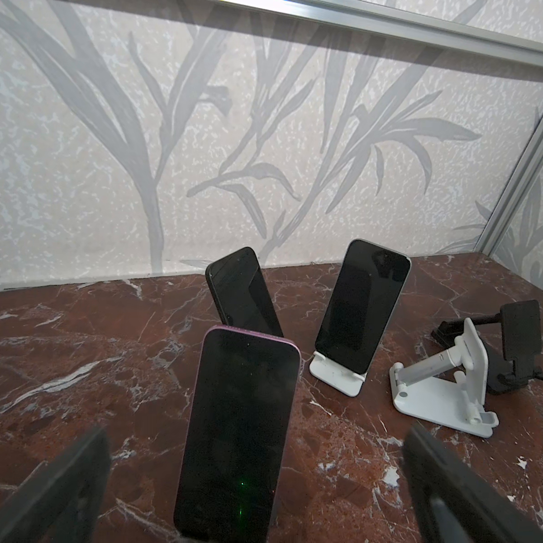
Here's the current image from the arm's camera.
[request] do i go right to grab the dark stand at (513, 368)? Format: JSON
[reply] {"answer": true}
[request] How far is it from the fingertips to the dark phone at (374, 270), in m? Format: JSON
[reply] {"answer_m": 0.294}
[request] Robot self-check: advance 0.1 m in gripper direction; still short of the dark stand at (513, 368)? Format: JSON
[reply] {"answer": true}
